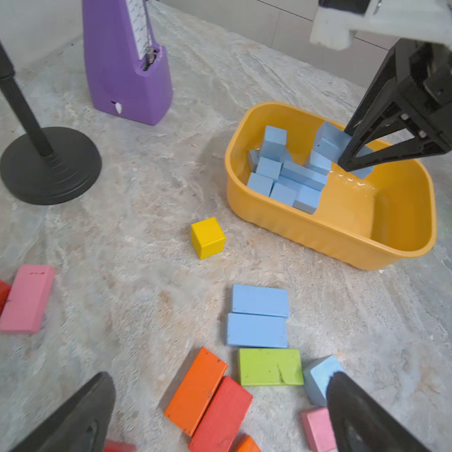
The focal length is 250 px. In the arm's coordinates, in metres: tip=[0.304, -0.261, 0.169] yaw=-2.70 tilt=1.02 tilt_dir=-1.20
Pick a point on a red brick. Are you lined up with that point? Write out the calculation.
Red brick: at (223, 414)
Where the gripper would land, going straight down: (205, 390)
Offset right in the picture ~ 0.016 m
Offset up in the picture ~ -0.015 m
Picture right, in the arm's axes = (cos(yaw), sin(yaw)) = (cos(-2.70), sin(-2.70)) = (-0.904, -0.427)
Picture up, in the arm's axes = (-sin(yaw), cos(yaw)) = (0.427, -0.904)
Move = offset right * picture right + offset up * picture up = 0.016 * (-0.904, -0.427) + (-0.015) * (0.427, -0.904) = (-0.021, 0.007) m
New position = tip + move = (0.304, -0.261) + (-0.021, 0.007) = (0.283, -0.254) m
Distance to move = sqrt((-0.021)**2 + 0.007**2) = 0.022 m
Lined up (within 0.02 m)? 0.022 >= 0.02, so no
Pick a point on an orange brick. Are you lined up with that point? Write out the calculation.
Orange brick: at (195, 391)
Where the gripper would land, going straight down: (205, 390)
Offset right in the picture ~ -0.009 m
Offset up in the picture ~ 0.001 m
Picture right, in the arm's axes = (cos(yaw), sin(yaw)) = (cos(-2.70), sin(-2.70)) = (-0.904, -0.427)
Picture up, in the arm's axes = (-sin(yaw), cos(yaw)) = (0.427, -0.904)
Move = offset right * picture right + offset up * picture up = -0.009 * (-0.904, -0.427) + 0.001 * (0.427, -0.904) = (0.009, 0.003) m
New position = tip + move = (0.304, -0.261) + (0.009, 0.003) = (0.313, -0.258) m
Distance to move = sqrt(0.009**2 + 0.003**2) = 0.009 m
Lined up (within 0.02 m)? 0.009 < 0.02, so yes
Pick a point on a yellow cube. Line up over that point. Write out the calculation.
Yellow cube: at (207, 238)
Where the gripper would land, going straight down: (205, 390)
Offset right in the picture ~ -0.003 m
Offset up in the picture ~ 0.130 m
Picture right, in the arm's axes = (cos(yaw), sin(yaw)) = (cos(-2.70), sin(-2.70)) = (-0.904, -0.427)
Picture up, in the arm's axes = (-sin(yaw), cos(yaw)) = (0.427, -0.904)
Move = offset right * picture right + offset up * picture up = -0.003 * (-0.904, -0.427) + 0.130 * (0.427, -0.904) = (0.058, -0.116) m
New position = tip + move = (0.304, -0.261) + (0.058, -0.116) = (0.362, -0.377) m
Distance to move = sqrt(0.058**2 + (-0.116)**2) = 0.130 m
Already lined up (within 0.02 m)? 0.130 >= 0.02, so no
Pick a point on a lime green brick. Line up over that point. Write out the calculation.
Lime green brick: at (269, 365)
Where the gripper would land, going straight down: (205, 390)
Offset right in the picture ~ 0.058 m
Offset up in the picture ~ 0.019 m
Picture right, in the arm's axes = (cos(yaw), sin(yaw)) = (cos(-2.70), sin(-2.70)) = (-0.904, -0.427)
Picture up, in the arm's axes = (-sin(yaw), cos(yaw)) = (0.427, -0.904)
Move = offset right * picture right + offset up * picture up = 0.058 * (-0.904, -0.427) + 0.019 * (0.427, -0.904) = (-0.044, -0.042) m
New position = tip + move = (0.304, -0.261) + (-0.044, -0.042) = (0.260, -0.303) m
Distance to move = sqrt((-0.044)**2 + (-0.042)**2) = 0.061 m
Already lined up (within 0.02 m)? 0.061 >= 0.02, so no
